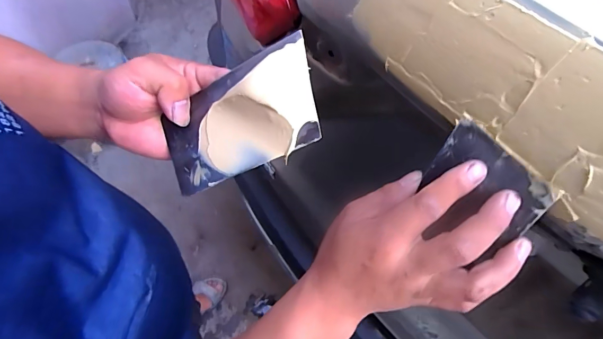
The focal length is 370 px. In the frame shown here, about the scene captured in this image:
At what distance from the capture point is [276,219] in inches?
29.86

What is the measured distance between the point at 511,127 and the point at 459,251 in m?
0.087

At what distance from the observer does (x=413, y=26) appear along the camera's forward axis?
26.3cm

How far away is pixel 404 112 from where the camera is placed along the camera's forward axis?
36.9cm

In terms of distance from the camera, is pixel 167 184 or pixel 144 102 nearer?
pixel 144 102

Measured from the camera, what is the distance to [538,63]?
0.218 metres

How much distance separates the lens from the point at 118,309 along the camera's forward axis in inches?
12.46

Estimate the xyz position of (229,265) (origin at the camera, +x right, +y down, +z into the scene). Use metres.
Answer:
(-0.272, 0.360, 1.401)

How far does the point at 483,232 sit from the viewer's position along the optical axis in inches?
8.93

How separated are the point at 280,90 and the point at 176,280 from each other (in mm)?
329

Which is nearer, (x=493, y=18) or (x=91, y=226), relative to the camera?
(x=493, y=18)

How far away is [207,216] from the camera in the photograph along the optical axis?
1444mm

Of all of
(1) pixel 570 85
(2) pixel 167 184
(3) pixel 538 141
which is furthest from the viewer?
(2) pixel 167 184

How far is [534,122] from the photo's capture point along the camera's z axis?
9.02 inches

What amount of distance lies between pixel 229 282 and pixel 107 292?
43.48 inches

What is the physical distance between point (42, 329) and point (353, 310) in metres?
0.207

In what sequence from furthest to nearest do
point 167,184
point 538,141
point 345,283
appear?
point 167,184 → point 345,283 → point 538,141

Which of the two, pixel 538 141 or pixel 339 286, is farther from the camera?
pixel 339 286

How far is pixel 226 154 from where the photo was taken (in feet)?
0.902

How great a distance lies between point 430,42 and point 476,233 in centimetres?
13.2

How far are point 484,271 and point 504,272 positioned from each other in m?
0.012

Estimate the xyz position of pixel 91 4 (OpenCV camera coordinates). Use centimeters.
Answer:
(-83.5, -65.6, 148.0)

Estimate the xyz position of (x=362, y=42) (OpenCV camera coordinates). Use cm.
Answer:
(5.0, -10.4, 30.4)
